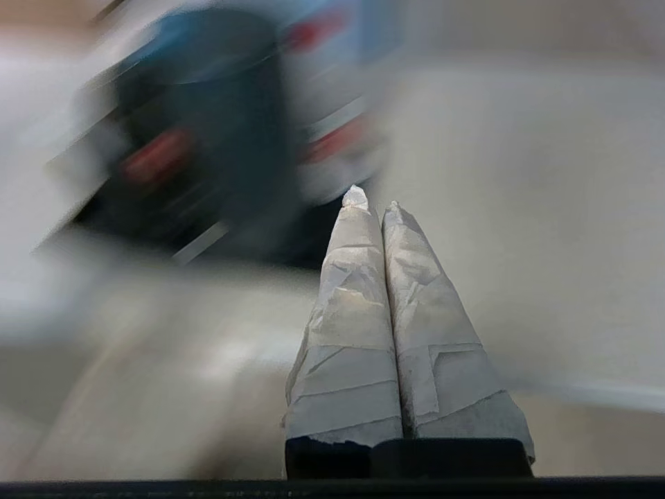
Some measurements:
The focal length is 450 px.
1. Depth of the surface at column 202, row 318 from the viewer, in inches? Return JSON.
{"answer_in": 18.1}
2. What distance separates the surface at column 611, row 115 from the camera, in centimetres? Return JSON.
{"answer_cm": 59.7}
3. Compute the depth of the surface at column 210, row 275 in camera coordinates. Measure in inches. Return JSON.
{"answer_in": 19.3}
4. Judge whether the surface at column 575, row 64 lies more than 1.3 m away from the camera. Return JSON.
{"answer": false}
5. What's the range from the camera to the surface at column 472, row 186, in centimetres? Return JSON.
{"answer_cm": 53.9}
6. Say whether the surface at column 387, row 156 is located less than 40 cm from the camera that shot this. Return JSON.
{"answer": false}
